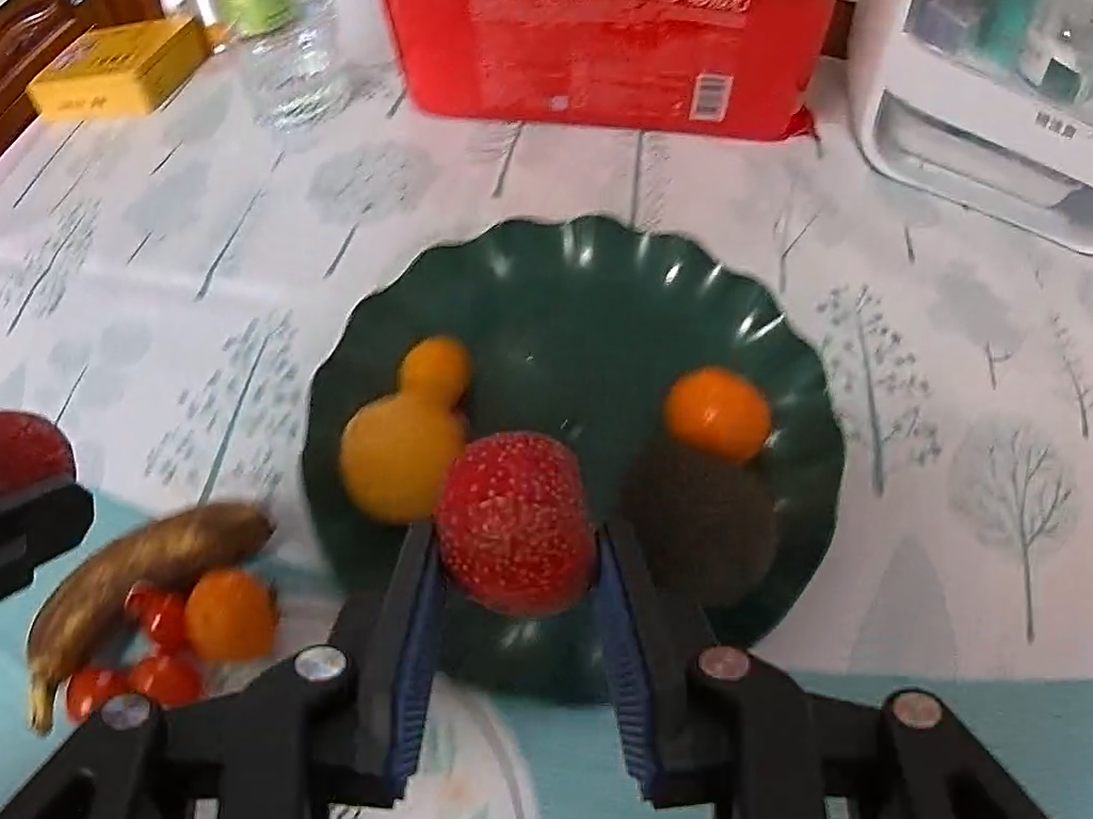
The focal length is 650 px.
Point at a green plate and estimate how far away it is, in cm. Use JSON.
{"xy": [578, 321], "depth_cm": 32.7}
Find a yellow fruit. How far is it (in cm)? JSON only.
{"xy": [400, 446], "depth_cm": 24.7}
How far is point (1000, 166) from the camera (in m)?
0.343
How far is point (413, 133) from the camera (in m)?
0.436
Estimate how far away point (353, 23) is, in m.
0.455
